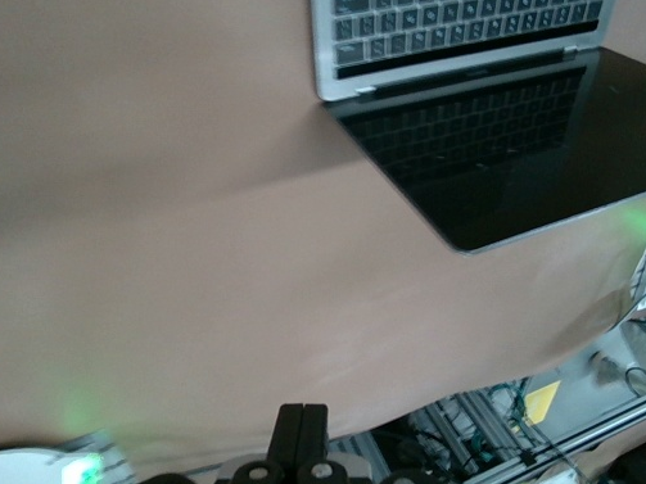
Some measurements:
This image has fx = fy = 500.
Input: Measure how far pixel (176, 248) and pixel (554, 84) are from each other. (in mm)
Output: 364 mm
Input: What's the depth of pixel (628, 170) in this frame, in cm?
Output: 34 cm
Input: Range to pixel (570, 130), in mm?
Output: 375 mm
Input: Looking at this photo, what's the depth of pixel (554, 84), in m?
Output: 0.43 m
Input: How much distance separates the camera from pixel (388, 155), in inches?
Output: 14 in
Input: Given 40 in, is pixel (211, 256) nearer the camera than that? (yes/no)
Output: Yes
